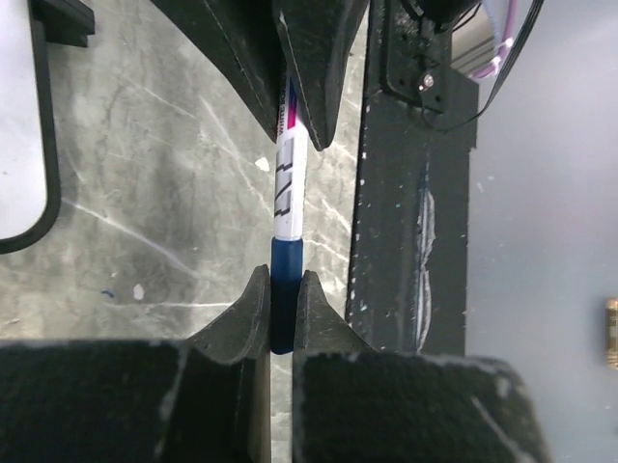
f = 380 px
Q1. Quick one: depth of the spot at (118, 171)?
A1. Its depth is about 20.2 centimetres.

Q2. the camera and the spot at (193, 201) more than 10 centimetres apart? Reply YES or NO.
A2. YES.

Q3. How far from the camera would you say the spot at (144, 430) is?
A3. About 4.0 centimetres from the camera.

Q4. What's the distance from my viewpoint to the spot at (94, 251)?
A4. About 19.3 centimetres from the camera.

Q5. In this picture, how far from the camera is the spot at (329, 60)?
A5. Maybe 9.0 centimetres.

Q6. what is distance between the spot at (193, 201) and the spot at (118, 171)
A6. 4.2 centimetres or so.

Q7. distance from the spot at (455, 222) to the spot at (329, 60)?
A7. They're about 26.0 centimetres apart.

